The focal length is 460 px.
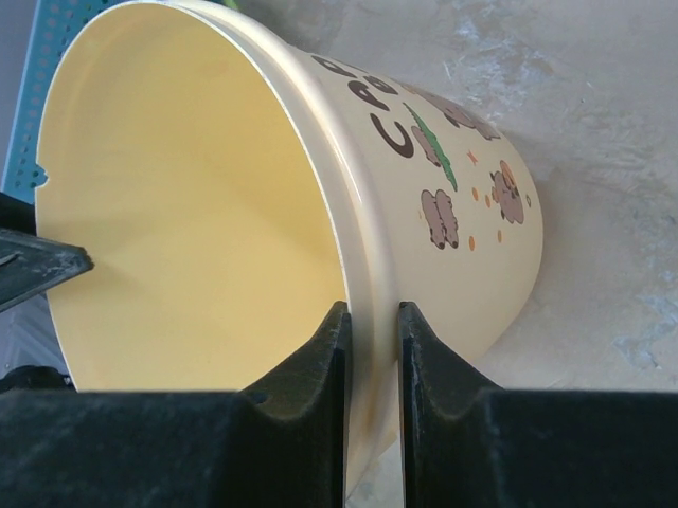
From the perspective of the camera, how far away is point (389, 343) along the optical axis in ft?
0.45

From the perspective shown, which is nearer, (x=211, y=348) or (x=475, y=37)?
(x=211, y=348)

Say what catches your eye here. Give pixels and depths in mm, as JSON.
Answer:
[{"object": "bucket", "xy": [188, 212], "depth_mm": 289}]

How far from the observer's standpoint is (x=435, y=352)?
0.10 m

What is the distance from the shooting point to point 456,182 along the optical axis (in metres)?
0.19

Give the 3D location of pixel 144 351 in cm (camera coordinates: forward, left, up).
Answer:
(28.4, 11.5, -5.9)

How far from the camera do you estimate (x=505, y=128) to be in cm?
38.1

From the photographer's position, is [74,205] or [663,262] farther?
[663,262]

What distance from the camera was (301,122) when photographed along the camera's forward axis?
136 millimetres

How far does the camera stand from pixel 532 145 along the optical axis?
36.8cm

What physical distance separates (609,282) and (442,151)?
0.738 feet

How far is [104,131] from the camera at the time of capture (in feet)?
0.85

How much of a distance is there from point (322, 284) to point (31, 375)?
40.0cm

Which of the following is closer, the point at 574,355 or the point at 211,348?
the point at 211,348

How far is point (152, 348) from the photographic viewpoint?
28.5cm

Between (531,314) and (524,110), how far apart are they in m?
0.17

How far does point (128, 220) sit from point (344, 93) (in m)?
0.18

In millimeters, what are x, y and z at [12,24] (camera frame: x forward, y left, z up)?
(645, 427, 301)
